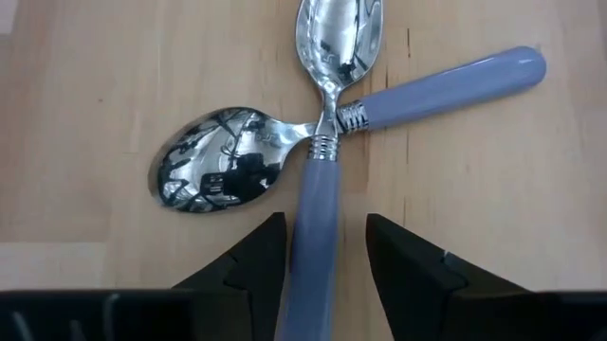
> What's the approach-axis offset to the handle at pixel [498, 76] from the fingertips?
0.034 m.
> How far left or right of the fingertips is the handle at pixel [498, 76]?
Right: 0.069 m.
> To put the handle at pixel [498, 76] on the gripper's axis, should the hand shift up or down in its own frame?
Up.
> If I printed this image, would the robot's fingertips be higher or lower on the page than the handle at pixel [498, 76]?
Lower.
